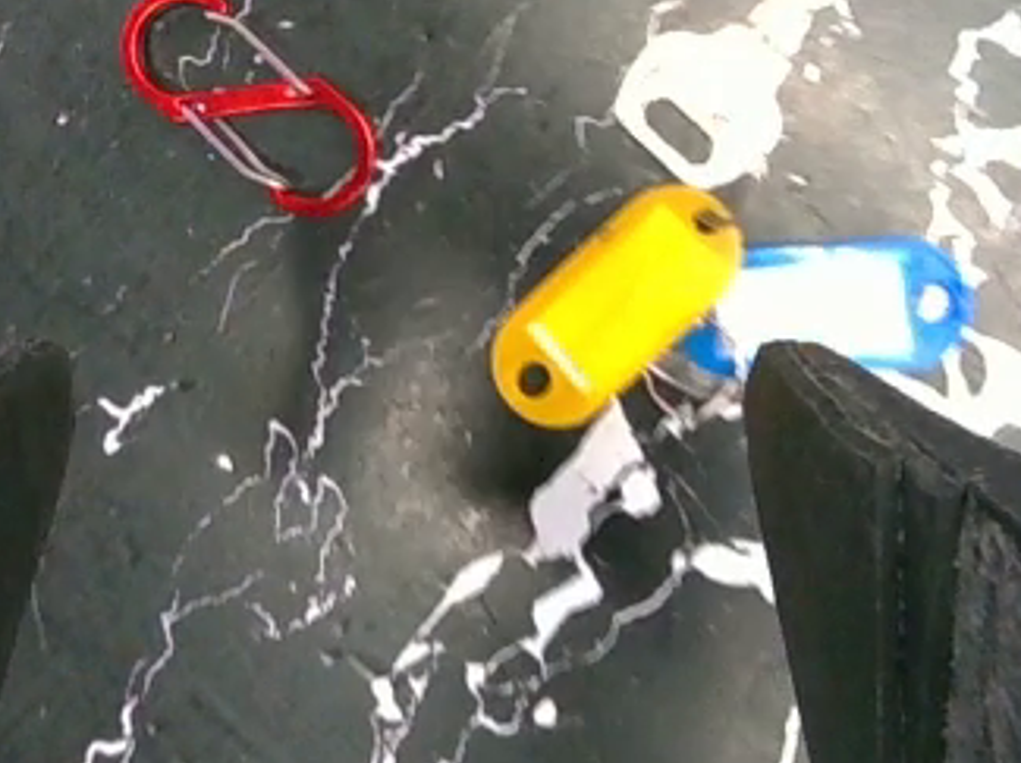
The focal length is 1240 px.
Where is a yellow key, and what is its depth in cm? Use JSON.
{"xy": [664, 259], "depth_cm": 20.3}
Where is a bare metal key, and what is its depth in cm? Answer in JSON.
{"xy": [717, 76], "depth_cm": 20.6}
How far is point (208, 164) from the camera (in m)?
0.218
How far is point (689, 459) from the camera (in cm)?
21.1
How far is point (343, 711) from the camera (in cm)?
22.1
